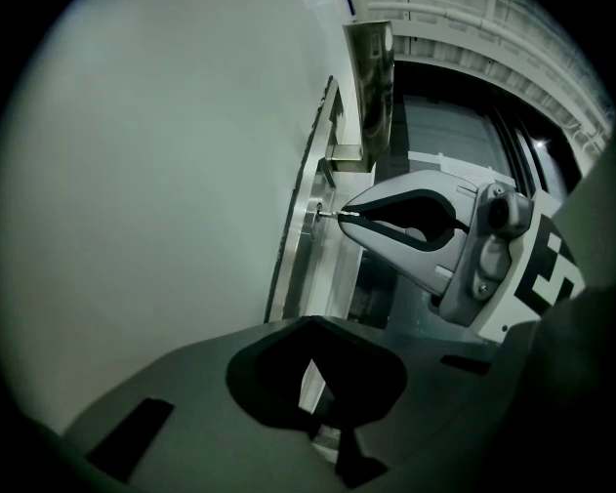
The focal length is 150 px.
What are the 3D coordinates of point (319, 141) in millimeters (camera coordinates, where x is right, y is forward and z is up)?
(12, 128, 106)

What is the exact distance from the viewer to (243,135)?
66mm

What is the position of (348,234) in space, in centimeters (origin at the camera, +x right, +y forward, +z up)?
(3.5, 12.4, 1.0)

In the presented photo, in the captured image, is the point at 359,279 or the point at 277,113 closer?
the point at 277,113

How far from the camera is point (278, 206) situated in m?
0.11

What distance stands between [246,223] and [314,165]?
0.282 ft

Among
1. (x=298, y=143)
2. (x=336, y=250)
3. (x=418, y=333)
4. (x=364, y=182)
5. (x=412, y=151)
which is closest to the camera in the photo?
(x=298, y=143)

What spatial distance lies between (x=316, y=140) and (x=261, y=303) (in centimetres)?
16.2

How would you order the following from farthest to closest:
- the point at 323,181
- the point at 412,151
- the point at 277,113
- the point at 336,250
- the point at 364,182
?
the point at 412,151
the point at 364,182
the point at 336,250
the point at 323,181
the point at 277,113

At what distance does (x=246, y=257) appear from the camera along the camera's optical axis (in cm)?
9.2

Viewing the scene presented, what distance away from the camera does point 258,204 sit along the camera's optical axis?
0.09 m

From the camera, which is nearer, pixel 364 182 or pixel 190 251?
pixel 190 251

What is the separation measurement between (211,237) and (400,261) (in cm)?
12.7

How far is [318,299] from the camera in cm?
18.7

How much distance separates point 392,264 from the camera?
0.11m

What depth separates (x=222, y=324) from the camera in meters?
0.08

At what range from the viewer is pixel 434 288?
0.09 metres

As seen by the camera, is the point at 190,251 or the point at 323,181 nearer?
the point at 190,251

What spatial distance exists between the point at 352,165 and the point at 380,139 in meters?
0.04

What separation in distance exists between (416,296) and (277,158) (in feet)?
2.09

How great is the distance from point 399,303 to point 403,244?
1.734 ft

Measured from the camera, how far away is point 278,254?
123mm

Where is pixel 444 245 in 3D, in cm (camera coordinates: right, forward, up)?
(9.9, 8.4, 0.1)
